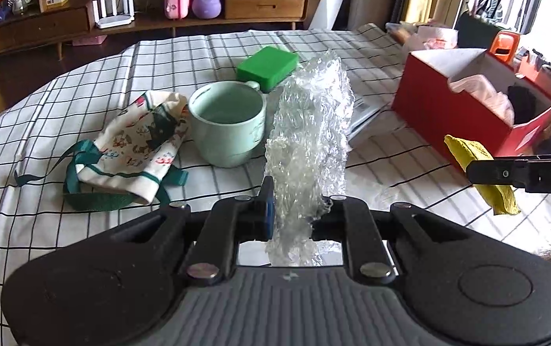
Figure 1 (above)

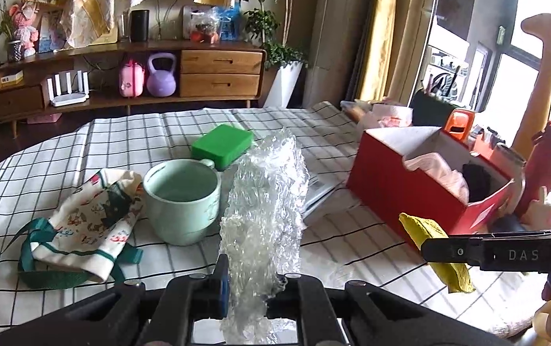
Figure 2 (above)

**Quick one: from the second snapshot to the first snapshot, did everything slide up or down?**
up

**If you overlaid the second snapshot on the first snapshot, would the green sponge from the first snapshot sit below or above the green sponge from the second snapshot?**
above

